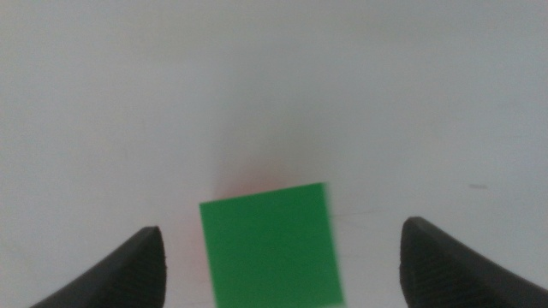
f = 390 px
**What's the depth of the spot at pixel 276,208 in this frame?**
about 13.8 centimetres

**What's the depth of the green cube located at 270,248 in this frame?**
about 13.9 centimetres

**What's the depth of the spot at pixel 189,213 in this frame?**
about 23.7 centimetres

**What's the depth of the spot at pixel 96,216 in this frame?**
about 23.2 centimetres

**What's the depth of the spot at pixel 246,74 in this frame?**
about 24.8 centimetres

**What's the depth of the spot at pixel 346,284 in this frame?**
about 24.2 centimetres

